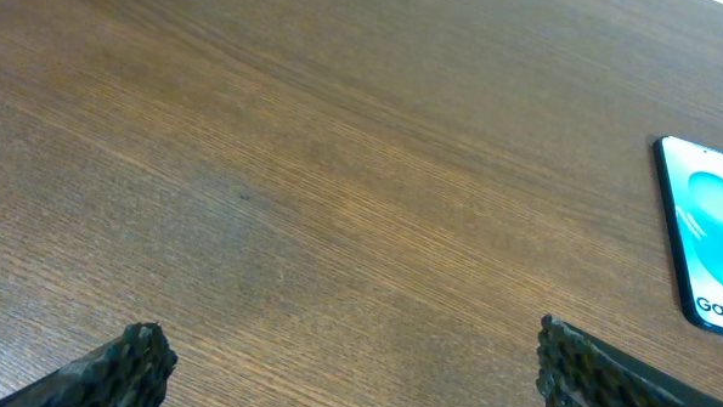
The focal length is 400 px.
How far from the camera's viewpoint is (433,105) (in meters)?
0.293

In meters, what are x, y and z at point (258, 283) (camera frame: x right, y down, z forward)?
(-0.053, 0.041, 0.201)

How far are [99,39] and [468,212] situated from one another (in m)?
0.274

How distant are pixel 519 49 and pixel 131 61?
311mm

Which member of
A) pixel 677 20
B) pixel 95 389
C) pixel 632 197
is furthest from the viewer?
pixel 677 20

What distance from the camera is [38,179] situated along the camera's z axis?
207 millimetres

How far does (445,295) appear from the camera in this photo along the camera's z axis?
21.7cm

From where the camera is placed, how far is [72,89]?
24.1cm

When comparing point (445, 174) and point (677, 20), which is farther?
point (677, 20)

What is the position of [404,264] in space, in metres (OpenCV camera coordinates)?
(0.024, 0.034, 0.222)

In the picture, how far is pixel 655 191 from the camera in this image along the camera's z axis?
0.290 m

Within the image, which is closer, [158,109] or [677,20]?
[158,109]

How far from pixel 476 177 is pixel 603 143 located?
0.122 m

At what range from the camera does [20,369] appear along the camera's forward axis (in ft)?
0.534

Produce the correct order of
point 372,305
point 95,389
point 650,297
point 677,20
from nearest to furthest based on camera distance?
1. point 95,389
2. point 372,305
3. point 650,297
4. point 677,20

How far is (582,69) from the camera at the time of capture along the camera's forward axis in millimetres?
353

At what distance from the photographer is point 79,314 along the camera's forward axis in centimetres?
17.8

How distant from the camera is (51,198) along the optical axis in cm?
20.3

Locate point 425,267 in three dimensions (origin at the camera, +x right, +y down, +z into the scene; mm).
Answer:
(36, 36, 223)

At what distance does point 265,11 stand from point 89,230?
0.213m

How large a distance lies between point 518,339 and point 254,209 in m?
0.161

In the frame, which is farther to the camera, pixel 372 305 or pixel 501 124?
pixel 501 124

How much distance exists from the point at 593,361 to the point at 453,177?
192mm
